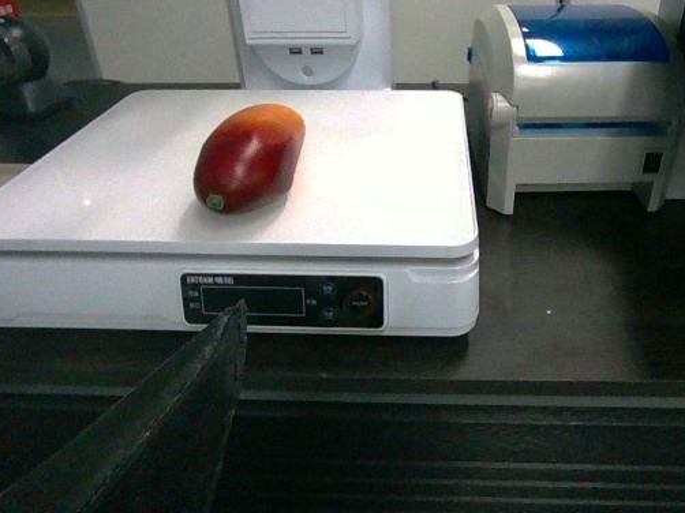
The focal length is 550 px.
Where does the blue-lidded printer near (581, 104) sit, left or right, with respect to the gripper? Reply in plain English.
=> I'm going with right.
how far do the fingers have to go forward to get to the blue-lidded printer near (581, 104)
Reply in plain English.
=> 37 cm in the pointing direction.
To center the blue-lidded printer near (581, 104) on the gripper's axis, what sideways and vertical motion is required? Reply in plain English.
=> You'd move 13 cm right and 10 cm down.
